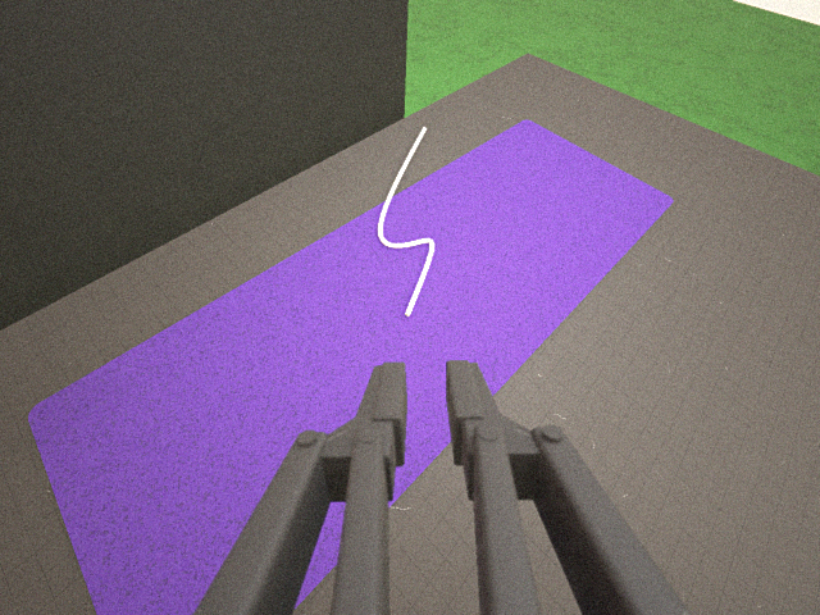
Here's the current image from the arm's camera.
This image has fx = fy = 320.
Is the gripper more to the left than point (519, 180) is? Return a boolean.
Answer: true
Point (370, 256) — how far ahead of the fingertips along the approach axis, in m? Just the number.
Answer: 0.259
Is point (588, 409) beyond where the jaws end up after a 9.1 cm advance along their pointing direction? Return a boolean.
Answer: true
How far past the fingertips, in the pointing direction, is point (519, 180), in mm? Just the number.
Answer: 386
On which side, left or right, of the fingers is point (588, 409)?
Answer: right
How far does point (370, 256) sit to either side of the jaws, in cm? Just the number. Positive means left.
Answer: +5.7
